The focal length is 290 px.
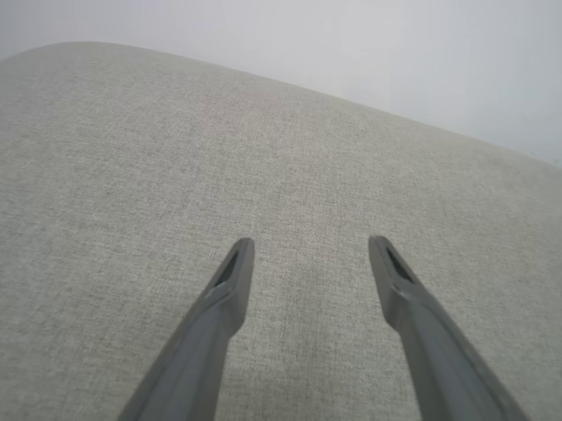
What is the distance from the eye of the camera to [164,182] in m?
0.195

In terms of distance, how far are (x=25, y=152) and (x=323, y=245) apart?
7.96 inches

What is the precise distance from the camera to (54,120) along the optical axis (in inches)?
9.00

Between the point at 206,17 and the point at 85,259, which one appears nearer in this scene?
the point at 85,259

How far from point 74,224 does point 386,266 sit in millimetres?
163

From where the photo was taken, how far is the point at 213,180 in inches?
7.96

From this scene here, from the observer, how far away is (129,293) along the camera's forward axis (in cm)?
14.4

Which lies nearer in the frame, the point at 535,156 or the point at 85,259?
the point at 85,259

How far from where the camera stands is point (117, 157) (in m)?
0.206

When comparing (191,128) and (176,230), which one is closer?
(176,230)

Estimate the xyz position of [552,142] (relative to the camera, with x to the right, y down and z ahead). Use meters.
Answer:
(0.562, -0.140, 0.526)

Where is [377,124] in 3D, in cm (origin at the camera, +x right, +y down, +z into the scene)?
(10.9, -9.7, 31.7)

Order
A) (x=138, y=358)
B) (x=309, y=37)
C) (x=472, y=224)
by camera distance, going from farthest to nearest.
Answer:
(x=309, y=37), (x=472, y=224), (x=138, y=358)

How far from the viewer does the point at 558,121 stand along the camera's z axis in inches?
19.53

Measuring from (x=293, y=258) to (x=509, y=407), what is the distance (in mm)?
126

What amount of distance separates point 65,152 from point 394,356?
0.782ft

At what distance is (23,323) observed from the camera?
13.1 centimetres

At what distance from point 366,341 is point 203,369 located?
0.337 ft

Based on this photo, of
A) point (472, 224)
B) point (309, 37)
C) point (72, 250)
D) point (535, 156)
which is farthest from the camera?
point (535, 156)

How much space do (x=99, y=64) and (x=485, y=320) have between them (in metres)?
0.415

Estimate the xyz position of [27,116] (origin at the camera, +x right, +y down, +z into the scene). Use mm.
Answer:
(-191, -71, 229)

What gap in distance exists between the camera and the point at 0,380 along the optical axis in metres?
0.117

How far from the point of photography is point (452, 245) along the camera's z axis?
0.634ft
